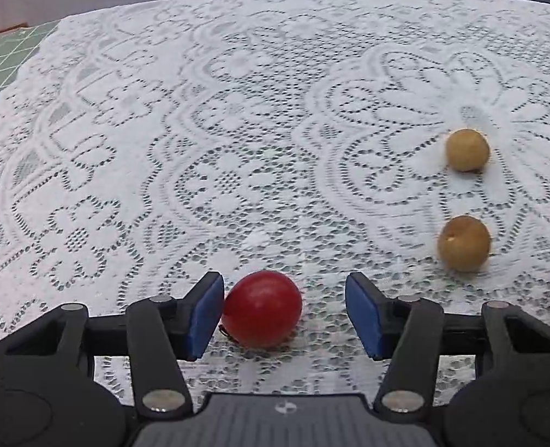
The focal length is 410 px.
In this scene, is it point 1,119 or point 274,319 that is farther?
point 1,119

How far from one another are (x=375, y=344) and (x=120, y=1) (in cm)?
168.1

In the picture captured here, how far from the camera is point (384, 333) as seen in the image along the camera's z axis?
102mm

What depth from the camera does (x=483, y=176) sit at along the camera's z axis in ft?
0.732

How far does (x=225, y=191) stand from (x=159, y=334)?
15.0cm

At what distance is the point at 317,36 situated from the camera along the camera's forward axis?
35.4cm

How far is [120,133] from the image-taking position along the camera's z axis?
0.275 meters

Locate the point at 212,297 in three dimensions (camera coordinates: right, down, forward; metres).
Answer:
(-0.020, 0.024, 0.130)

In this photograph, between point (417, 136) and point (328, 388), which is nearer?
point (328, 388)

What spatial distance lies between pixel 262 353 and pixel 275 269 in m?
0.044

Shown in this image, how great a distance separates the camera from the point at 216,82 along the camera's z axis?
310 mm

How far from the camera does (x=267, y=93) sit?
29.5cm

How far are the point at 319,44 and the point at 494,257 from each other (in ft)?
0.819

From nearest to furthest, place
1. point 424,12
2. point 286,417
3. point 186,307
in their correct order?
point 286,417 < point 186,307 < point 424,12

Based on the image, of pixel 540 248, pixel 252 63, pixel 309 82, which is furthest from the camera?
pixel 252 63

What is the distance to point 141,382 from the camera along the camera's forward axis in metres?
0.069

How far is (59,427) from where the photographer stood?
0.168 feet

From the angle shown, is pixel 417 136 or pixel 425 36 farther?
pixel 425 36

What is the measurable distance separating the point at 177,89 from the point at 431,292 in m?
0.243

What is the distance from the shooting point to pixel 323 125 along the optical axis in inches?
10.34

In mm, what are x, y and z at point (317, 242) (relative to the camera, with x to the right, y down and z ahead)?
(21, 10, 205)

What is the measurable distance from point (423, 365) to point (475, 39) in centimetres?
38.1

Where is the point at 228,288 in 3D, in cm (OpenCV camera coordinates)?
(-2.2, 3.1, 19.0)
